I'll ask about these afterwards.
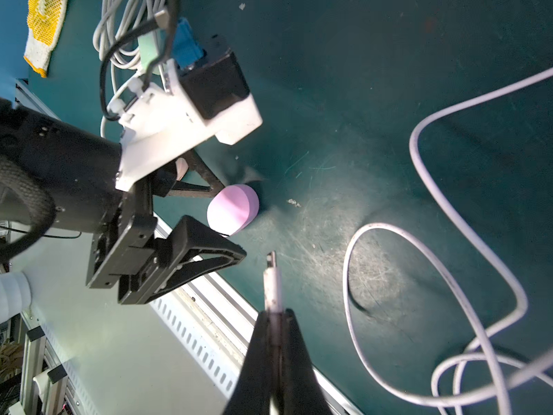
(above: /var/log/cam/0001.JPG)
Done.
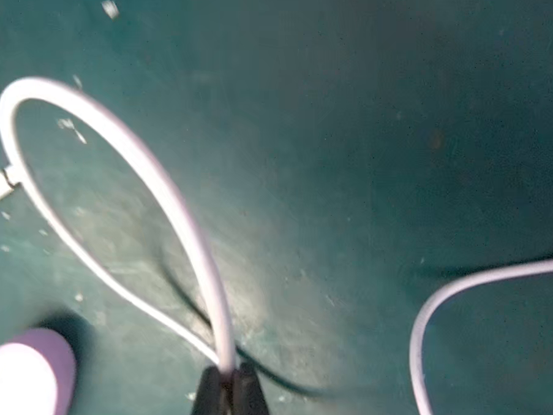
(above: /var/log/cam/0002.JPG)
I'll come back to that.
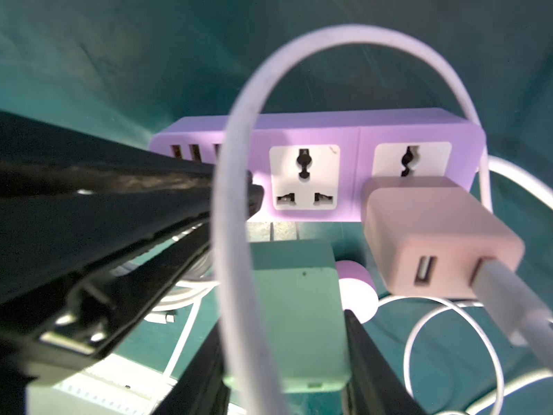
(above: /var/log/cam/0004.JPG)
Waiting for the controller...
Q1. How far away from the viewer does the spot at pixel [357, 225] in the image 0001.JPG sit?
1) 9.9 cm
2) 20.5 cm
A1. 2) 20.5 cm

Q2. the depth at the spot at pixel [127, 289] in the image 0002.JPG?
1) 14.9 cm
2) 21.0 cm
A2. 2) 21.0 cm

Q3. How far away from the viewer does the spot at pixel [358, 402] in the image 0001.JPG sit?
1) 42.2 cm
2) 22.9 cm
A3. 2) 22.9 cm

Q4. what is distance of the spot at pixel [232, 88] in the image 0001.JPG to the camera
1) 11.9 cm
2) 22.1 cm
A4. 1) 11.9 cm

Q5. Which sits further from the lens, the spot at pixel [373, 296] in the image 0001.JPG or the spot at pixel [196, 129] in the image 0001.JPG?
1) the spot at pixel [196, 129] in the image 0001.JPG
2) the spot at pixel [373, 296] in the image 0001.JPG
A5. 2) the spot at pixel [373, 296] in the image 0001.JPG

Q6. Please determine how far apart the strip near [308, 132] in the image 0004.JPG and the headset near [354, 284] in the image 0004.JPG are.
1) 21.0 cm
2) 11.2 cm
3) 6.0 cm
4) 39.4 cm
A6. 2) 11.2 cm

